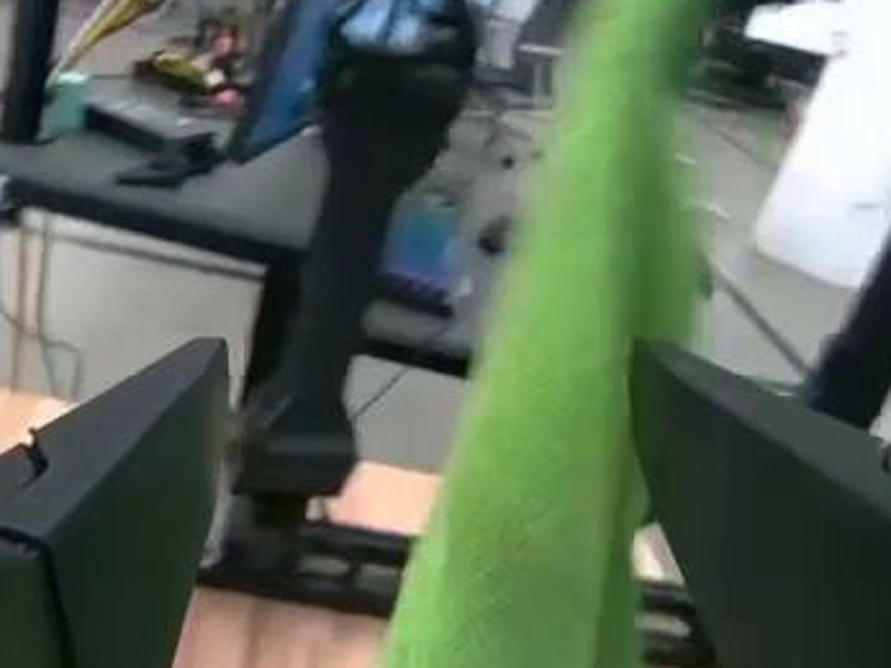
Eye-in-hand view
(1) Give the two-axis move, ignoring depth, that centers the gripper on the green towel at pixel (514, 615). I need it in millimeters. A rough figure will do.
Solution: right: 11, then down: 31
